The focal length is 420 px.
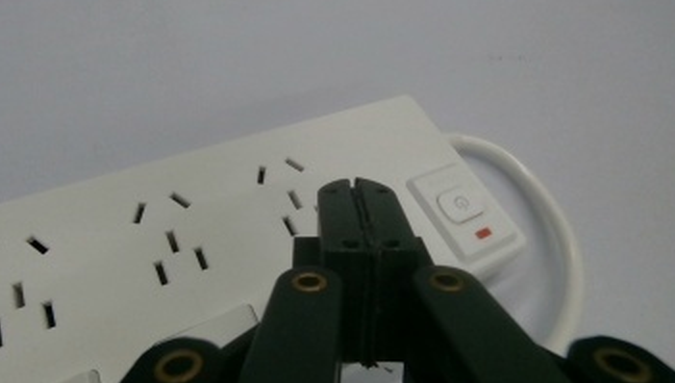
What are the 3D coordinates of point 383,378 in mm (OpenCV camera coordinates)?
(16, 64, 145)

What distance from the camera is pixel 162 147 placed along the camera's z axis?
182 millimetres

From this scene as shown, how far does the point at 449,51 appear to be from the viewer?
0.27 meters

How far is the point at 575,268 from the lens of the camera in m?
0.17

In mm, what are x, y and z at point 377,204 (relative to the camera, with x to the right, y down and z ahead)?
(9, 3, 94)

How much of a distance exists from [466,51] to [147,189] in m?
0.22

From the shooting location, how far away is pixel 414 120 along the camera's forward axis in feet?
0.62

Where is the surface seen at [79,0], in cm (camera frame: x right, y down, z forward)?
(-14.5, -10.8, 22.4)

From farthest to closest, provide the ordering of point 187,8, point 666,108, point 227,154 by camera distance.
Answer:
point 666,108
point 187,8
point 227,154

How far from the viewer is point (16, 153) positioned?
0.540 feet

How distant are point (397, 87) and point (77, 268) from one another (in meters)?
0.18

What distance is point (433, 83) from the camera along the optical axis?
9.71 inches

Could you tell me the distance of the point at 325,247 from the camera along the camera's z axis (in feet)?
0.26

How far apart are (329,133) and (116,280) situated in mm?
96

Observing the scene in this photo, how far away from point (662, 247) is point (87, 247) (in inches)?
9.87

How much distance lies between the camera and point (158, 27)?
0.23 metres

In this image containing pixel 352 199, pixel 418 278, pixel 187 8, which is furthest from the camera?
pixel 187 8

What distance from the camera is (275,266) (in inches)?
5.29

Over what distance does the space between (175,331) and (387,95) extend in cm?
16.6

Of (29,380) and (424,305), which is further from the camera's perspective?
(29,380)

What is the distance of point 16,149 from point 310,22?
6.78 inches

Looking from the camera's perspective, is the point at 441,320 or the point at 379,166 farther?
the point at 379,166

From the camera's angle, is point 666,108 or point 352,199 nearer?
point 352,199
